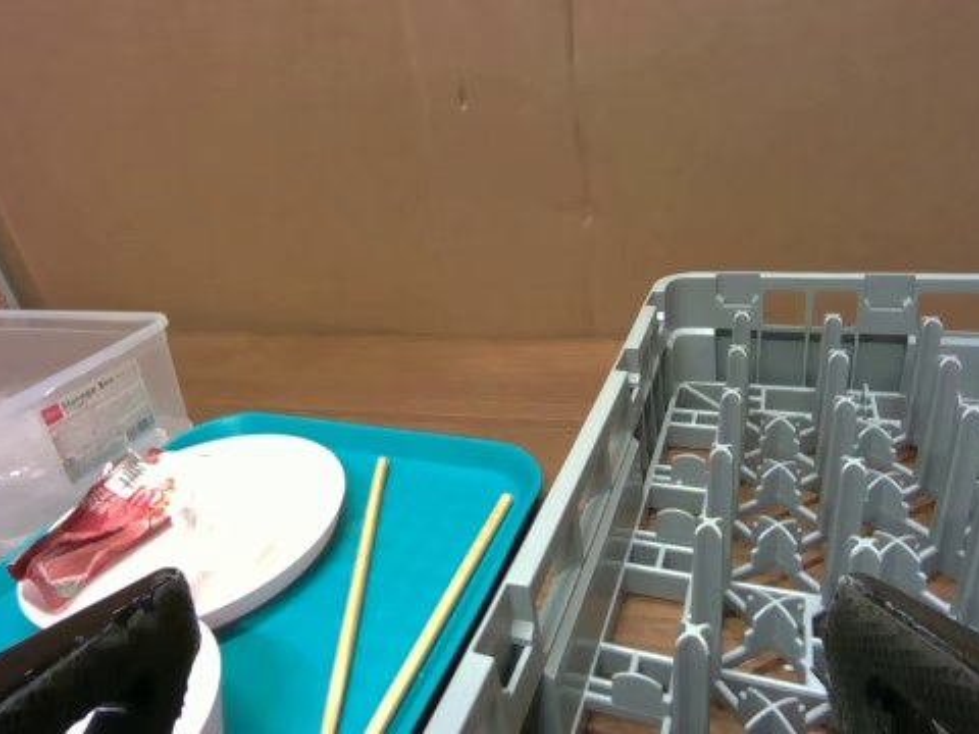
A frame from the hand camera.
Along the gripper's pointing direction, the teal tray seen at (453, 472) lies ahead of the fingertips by 0.310 m.
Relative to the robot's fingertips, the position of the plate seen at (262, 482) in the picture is higher.
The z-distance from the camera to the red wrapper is 0.405 m.
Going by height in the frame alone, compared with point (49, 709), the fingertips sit higher.
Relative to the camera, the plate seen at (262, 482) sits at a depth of 0.454 m.
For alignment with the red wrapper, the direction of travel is left.
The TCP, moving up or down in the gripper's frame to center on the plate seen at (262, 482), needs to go 0.191 m down.
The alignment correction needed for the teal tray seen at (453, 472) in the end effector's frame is 0.039 m left and 0.184 m down.
